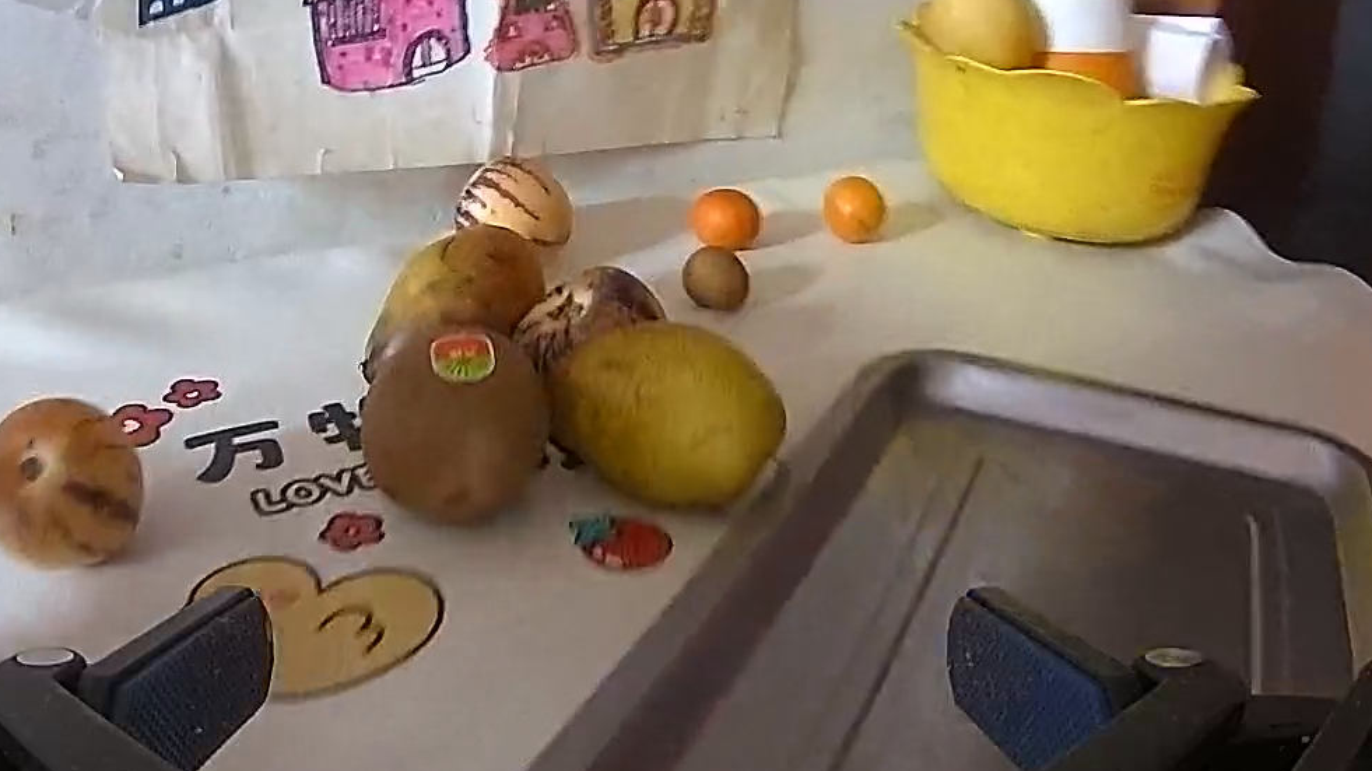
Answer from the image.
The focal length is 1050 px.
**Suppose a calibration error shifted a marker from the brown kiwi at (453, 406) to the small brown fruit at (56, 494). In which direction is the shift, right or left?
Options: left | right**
left

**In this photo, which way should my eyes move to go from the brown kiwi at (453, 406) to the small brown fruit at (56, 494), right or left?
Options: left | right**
left

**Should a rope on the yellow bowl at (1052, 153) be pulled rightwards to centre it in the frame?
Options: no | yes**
no

